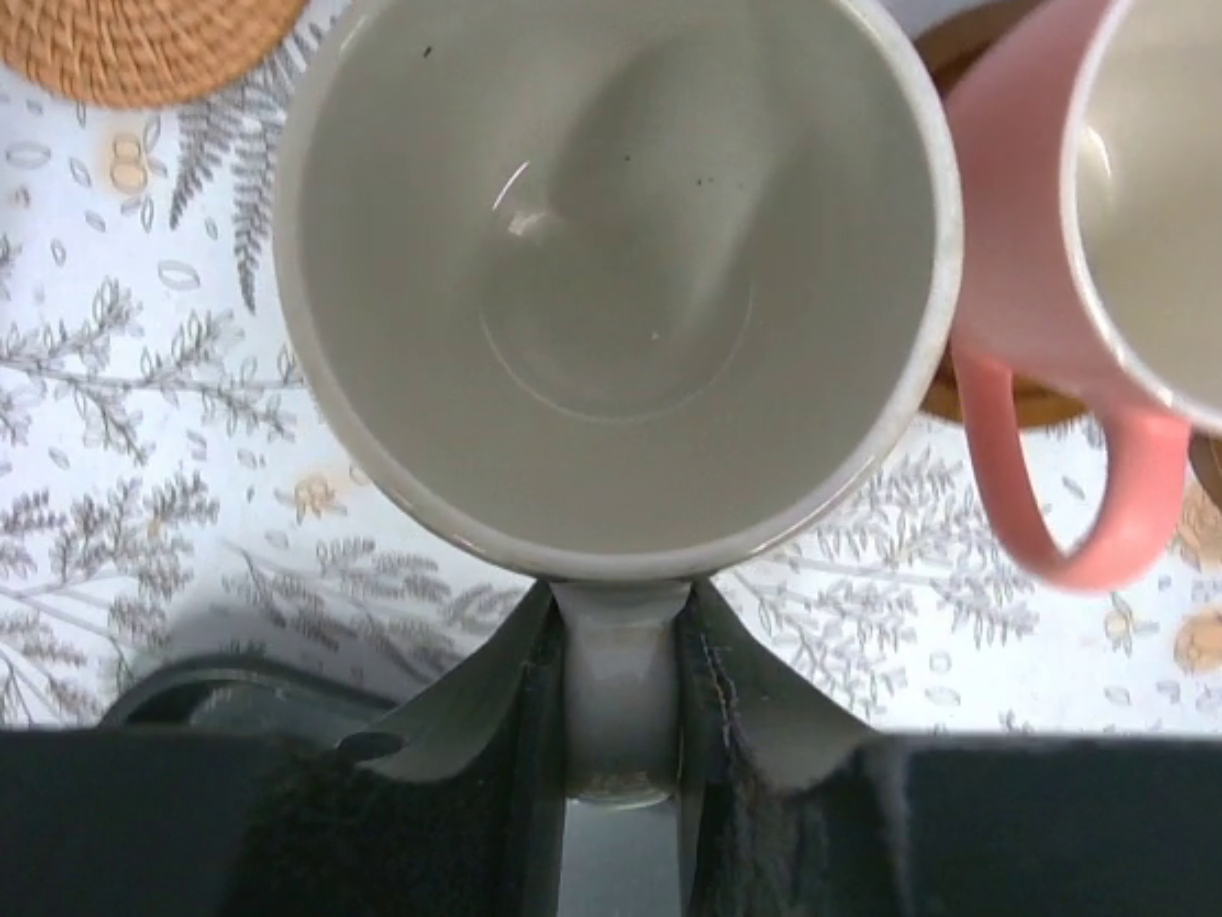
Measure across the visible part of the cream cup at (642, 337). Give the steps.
Actual size ≈ 7.6 cm
Edge pixels: (290, 109), (859, 479)
Apparent size = sqrt((859 - 290)^2 + (479 - 109)^2) = 679 px
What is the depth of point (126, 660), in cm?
24.2
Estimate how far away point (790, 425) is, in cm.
11.6
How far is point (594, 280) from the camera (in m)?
0.145
